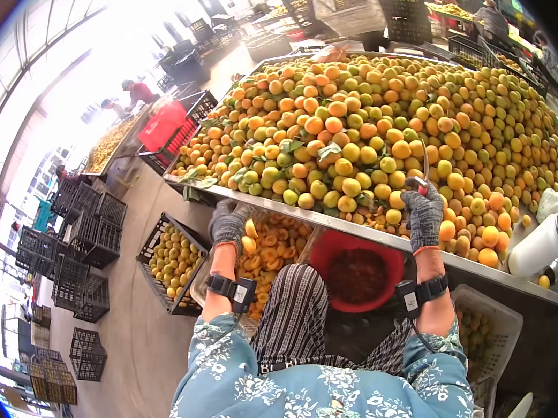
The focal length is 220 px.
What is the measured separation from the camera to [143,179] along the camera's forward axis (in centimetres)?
201.3

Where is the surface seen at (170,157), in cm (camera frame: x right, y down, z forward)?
(-55.4, -27.2, 98.3)

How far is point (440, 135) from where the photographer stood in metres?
0.481

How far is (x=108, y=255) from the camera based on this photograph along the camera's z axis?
1545 millimetres

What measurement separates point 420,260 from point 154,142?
115.0 cm

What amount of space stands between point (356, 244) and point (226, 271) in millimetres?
566

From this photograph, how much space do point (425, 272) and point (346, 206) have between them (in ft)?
0.811

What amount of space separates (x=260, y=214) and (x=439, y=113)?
2.770 ft

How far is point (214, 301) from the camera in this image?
0.365 m

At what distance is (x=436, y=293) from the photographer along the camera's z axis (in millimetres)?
261

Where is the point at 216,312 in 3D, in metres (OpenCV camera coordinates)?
(-0.117, 0.192, 0.355)

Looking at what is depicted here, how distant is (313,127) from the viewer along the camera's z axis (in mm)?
564

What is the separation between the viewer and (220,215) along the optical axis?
45.5 centimetres

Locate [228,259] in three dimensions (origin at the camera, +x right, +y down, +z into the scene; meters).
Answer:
(-0.099, 0.098, 0.405)

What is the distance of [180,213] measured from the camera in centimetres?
142.4

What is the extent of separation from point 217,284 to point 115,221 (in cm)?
201.4

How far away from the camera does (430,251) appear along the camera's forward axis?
0.282 meters
